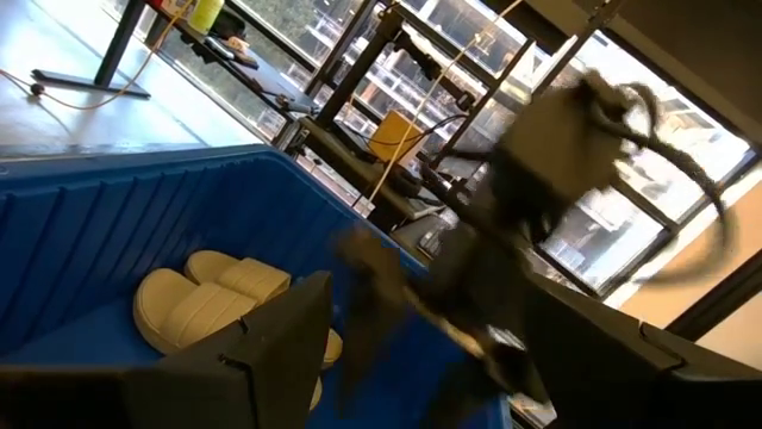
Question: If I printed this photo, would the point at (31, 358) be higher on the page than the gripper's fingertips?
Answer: no

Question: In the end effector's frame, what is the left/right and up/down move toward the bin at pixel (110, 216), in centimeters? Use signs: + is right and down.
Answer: (-24.3, 5.3)

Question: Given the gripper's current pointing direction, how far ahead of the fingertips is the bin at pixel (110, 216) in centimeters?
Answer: 20.7

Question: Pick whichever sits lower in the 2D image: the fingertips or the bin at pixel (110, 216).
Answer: the fingertips

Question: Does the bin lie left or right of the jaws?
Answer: left

